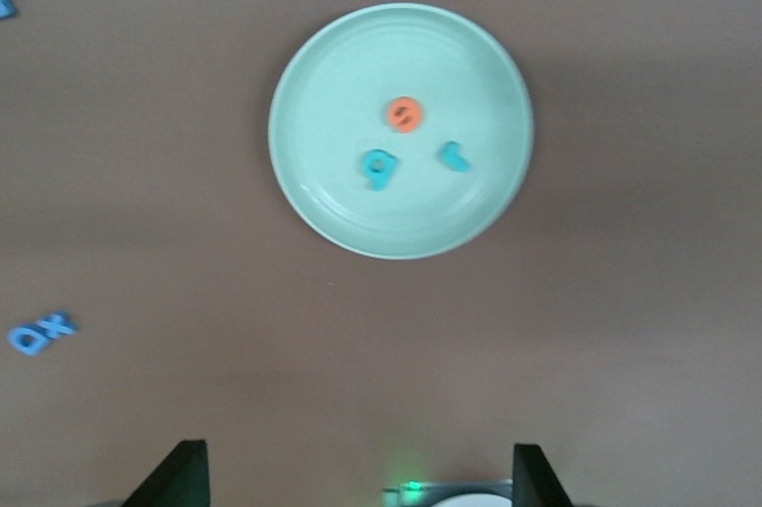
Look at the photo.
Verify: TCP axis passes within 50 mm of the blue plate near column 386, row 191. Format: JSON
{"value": false}

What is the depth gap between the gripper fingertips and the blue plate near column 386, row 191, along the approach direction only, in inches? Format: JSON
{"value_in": 11.2}

